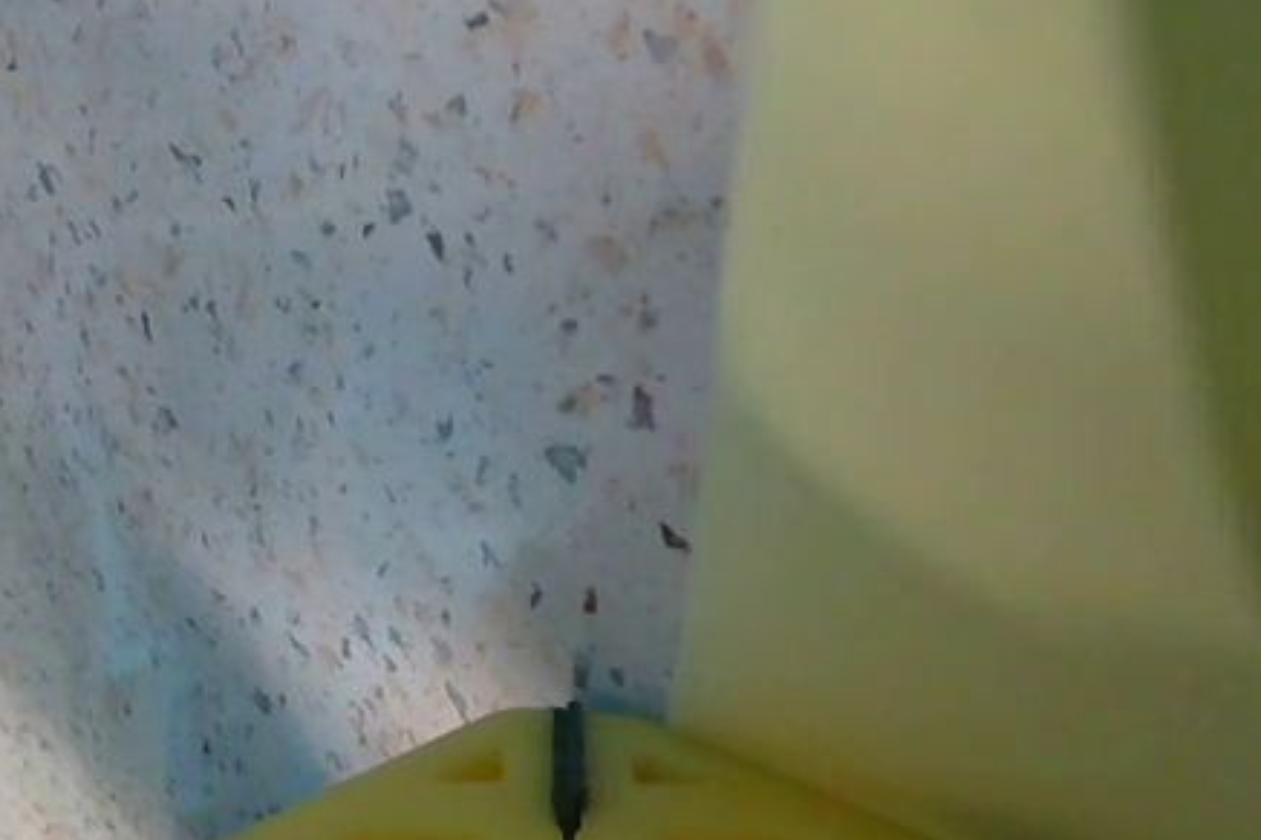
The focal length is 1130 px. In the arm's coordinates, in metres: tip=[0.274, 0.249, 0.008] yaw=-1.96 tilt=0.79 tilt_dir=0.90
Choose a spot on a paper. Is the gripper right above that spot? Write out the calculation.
Paper: at (1017, 373)
Where the gripper would land: (596, 758)
Error right in the picture ≈ 0.032 m
Error up in the picture ≈ 0.040 m
Picture right, in the arm's axes = (cos(yaw), sin(yaw)) = (cos(-1.96), sin(-1.96)) = (-0.379, -0.925)
Picture up, in the arm's axes = (-sin(yaw), cos(yaw)) = (0.925, -0.379)
Move = error right × picture right + error up × picture up = 0.032 × (-0.379, -0.925) + 0.040 × (0.925, -0.379) = (0.025, -0.045) m
Goal = tip + move = (0.274, 0.249) + (0.025, -0.045) = (0.299, 0.204) m
Length of the move = √(0.025² + (-0.045)²) = 0.051 m
Lined up (within 0.02 m)? 0.051 ≥ 0.02, so no
